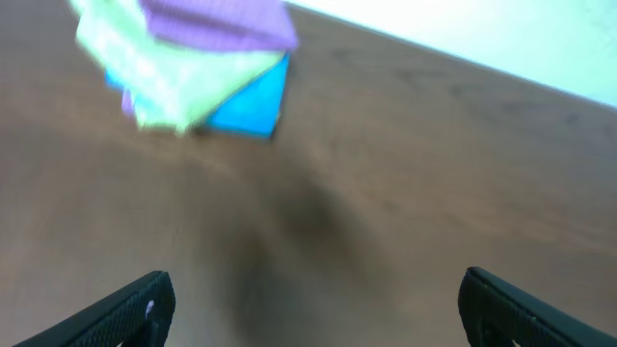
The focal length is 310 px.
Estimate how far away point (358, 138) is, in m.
0.395
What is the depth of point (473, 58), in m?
0.595
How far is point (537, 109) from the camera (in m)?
0.548
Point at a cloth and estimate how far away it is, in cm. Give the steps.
Pixel: (206, 24)
Opposite edges: (147, 25), (292, 25)
Span in the image = 292 - 147 = 145 px
Physical span: about 13.5 cm
Distance = focal length * physical span / span in the image = 310 * 13.5 / 145 = 28.9 cm
